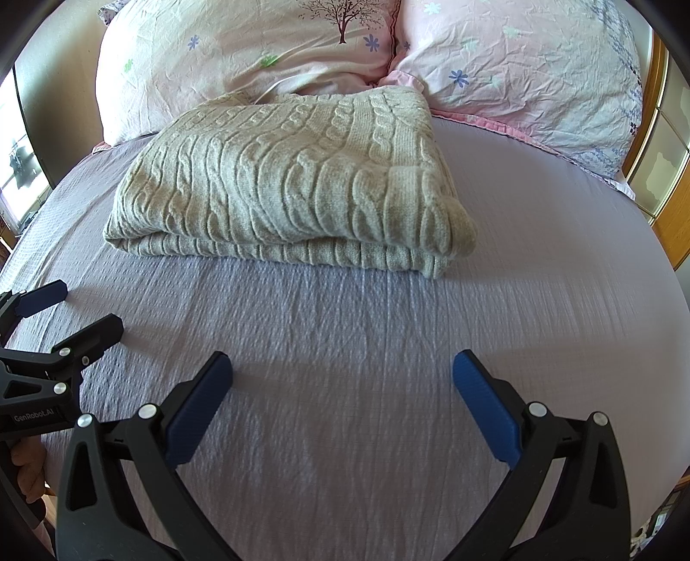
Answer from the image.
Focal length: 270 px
| nearest pick (the lilac sheet at <538, 258>, the surface at <261, 316>) | the surface at <261, 316> |
| the surface at <393, 290> distance from viewpoint | 16.1 centimetres |
| camera depth of the surface at <392, 452> | 11.3 centimetres |
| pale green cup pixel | can't see any pale green cup |
